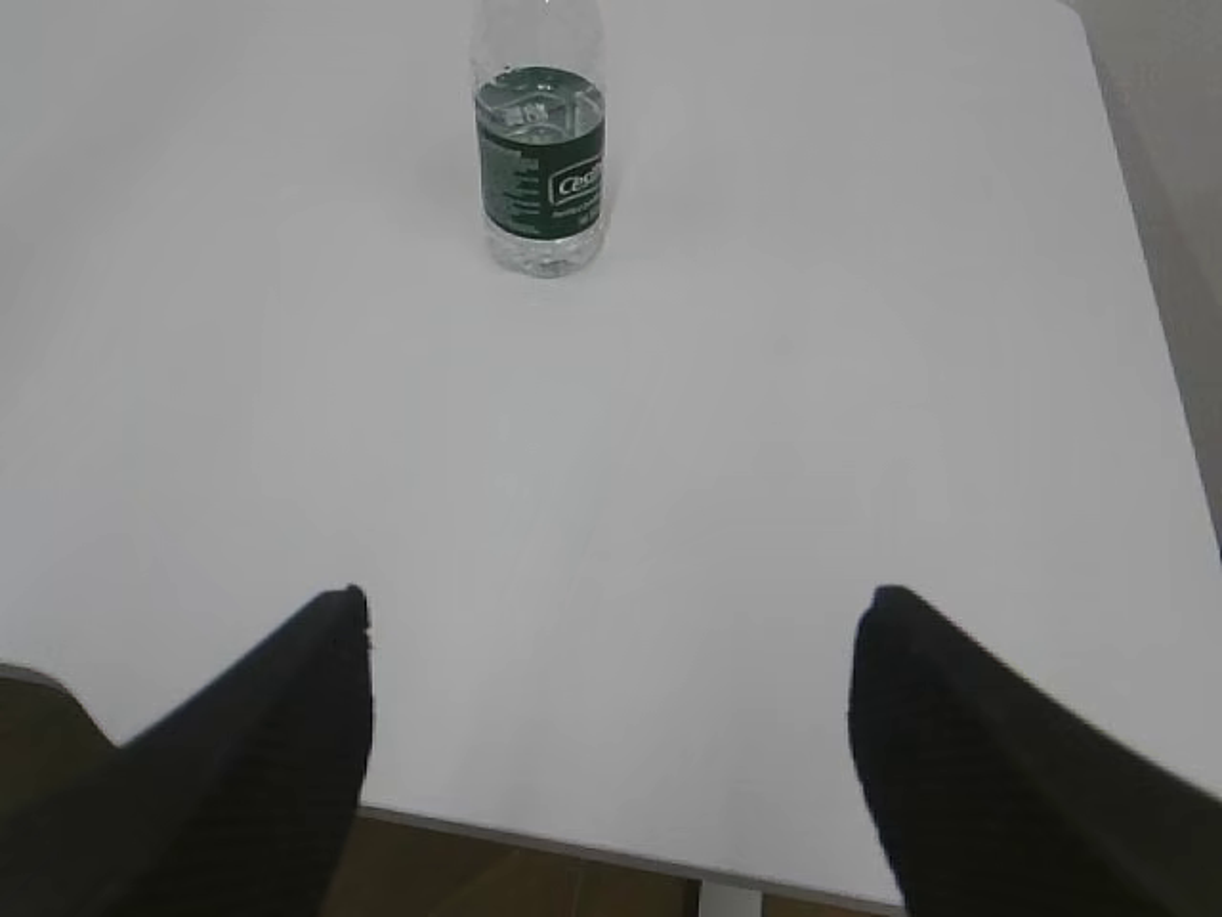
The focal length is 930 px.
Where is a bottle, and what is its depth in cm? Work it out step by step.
Position in the image: (537, 48)
Opposite edges: (478, 138), (602, 138)
Size in pixels = 602 - 478 = 124 px
Actual size ≈ 5.5 cm
Distance = focal length · actual size / size in pixels = 930 · 5.5 / 124 = 41.2 cm
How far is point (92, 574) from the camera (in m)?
0.364
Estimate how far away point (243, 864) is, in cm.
8.0
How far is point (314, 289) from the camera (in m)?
0.460
